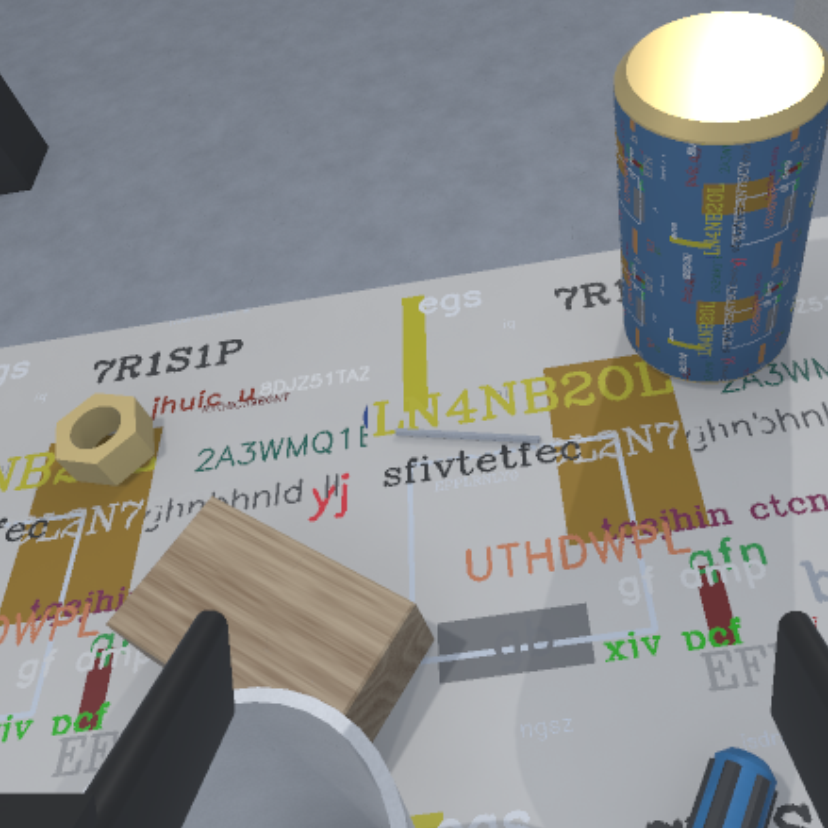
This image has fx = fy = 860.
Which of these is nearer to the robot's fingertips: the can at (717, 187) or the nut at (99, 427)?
The can sits closer.

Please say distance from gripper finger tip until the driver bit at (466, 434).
About 18.6cm straight-line.

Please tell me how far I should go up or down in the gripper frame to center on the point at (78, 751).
You need 10.6cm down.

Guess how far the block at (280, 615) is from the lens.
About 26.4cm.

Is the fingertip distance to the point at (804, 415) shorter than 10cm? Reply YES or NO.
NO

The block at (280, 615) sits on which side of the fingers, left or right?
Should be left.

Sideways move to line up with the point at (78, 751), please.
Looks like 13.7cm to the left.

